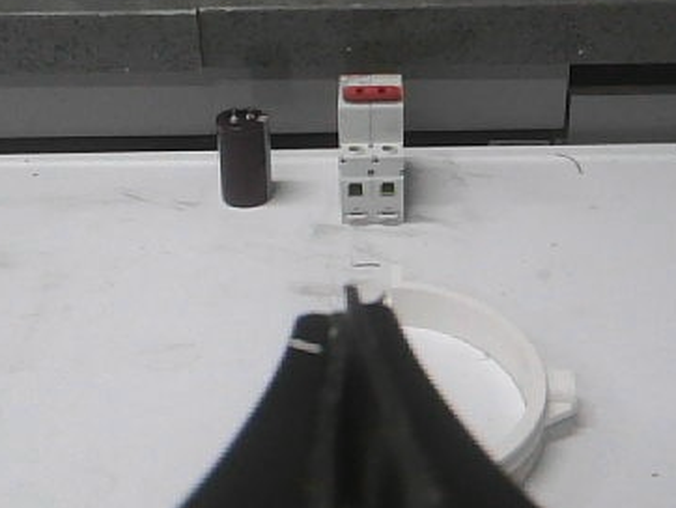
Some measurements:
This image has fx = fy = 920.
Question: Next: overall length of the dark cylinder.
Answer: 5.7 cm

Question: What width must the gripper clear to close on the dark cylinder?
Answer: 2.8 cm

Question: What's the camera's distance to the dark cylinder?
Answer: 51.5 cm

